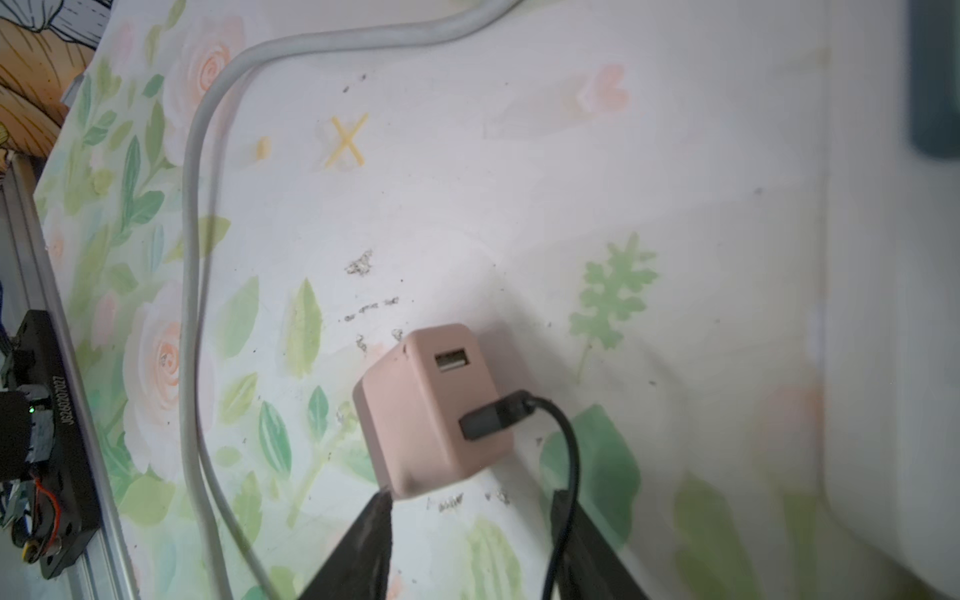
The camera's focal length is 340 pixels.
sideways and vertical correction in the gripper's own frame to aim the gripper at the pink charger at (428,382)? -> It's 0.5 in left and 1.1 in up.
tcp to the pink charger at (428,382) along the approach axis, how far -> Around 0.6 in to go.
